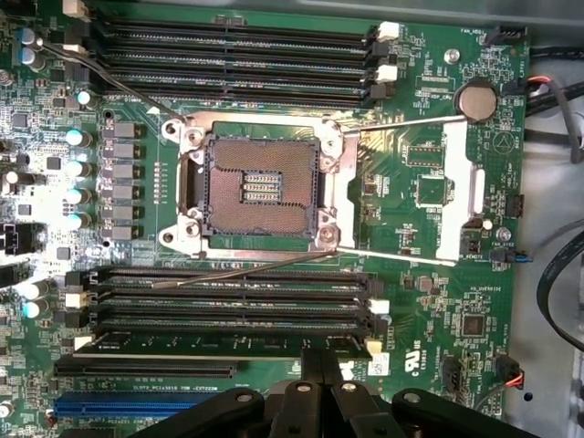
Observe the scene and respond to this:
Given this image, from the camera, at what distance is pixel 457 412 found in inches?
3.57

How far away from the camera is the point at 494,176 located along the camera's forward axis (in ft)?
0.649

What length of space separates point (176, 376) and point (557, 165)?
0.820ft

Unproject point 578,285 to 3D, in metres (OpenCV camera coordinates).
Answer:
(0.174, 0.038, 0.216)

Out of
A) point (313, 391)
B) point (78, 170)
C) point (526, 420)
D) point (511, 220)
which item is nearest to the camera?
point (313, 391)

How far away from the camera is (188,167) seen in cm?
18.7

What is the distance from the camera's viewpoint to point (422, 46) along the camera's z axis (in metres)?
0.191

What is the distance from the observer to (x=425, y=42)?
0.191 meters

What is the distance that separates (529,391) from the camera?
219 millimetres

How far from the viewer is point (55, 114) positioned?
0.599 feet

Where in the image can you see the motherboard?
(429,264)

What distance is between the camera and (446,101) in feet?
0.635

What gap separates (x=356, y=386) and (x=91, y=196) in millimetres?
159

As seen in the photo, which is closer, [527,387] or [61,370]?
[61,370]

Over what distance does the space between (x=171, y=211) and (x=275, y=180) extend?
0.057 m

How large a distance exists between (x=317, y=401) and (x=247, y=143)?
0.131 metres

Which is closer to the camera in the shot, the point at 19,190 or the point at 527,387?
the point at 19,190

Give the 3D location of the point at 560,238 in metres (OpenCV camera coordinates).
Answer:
(0.162, 0.009, 0.213)

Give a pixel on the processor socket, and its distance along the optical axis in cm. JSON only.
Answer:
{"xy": [258, 186], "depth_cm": 18.9}

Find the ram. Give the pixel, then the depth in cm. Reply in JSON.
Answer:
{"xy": [220, 343], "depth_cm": 17.6}
